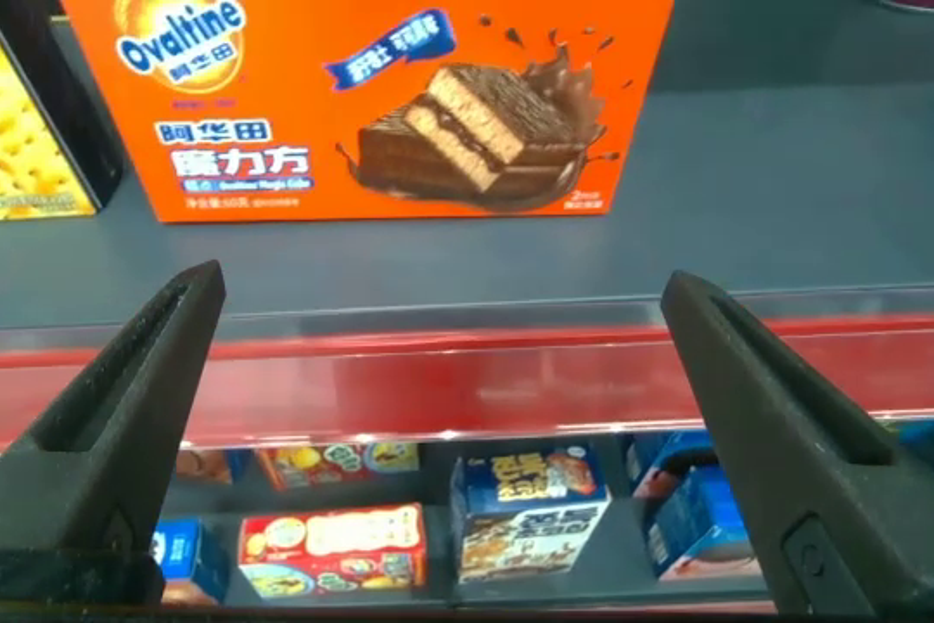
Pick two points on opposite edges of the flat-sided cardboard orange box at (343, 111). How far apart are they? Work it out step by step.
Physical size ≈ 17.6 cm
Endpoints: (111, 111), (639, 111)
Size in pixels = 639 - 111 = 528 px
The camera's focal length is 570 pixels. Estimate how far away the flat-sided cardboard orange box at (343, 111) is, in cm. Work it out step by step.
Depth = focal length * physical size / size in pixels = 570 * 17.6 / 528 = 19.0 cm
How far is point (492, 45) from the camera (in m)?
0.174
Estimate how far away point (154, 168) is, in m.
0.204
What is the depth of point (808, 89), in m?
0.269
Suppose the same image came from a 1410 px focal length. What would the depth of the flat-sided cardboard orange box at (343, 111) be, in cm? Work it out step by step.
Depth = focal length * physical size / size in pixels = 1410 * 17.6 / 528 = 47.0 cm
